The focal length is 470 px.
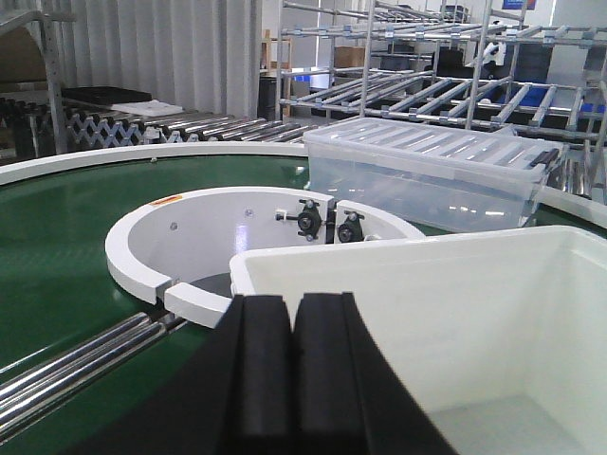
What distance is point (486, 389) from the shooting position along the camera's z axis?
566 millimetres

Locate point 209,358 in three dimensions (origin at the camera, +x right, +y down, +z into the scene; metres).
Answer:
(-0.016, 0.030, 0.093)

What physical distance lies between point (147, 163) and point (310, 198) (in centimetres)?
65.7

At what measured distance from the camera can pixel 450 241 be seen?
1.584 feet

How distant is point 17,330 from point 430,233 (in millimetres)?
819

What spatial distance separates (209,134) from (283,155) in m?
0.630

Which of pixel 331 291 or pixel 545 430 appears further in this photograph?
pixel 545 430

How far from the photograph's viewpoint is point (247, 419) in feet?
0.269

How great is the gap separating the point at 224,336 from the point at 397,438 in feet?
0.139

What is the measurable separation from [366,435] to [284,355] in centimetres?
2.6

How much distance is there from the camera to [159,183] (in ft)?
4.495

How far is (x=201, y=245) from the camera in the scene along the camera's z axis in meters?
1.188

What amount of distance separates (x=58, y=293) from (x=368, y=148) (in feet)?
2.414

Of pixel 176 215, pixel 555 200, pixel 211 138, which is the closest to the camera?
pixel 176 215

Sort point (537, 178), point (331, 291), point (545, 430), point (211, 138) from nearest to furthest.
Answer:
point (331, 291) < point (545, 430) < point (537, 178) < point (211, 138)

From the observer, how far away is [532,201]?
1075mm

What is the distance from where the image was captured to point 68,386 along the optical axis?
0.585 metres

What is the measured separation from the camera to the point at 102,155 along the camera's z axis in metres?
1.525

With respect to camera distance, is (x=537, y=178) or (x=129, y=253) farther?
(x=537, y=178)

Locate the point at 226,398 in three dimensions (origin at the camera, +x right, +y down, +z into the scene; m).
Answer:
(-0.011, 0.032, 0.079)

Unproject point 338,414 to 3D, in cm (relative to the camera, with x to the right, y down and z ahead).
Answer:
(0.8, 3.5, 8.0)

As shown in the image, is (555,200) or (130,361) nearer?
(130,361)

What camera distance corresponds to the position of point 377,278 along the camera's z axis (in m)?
0.474
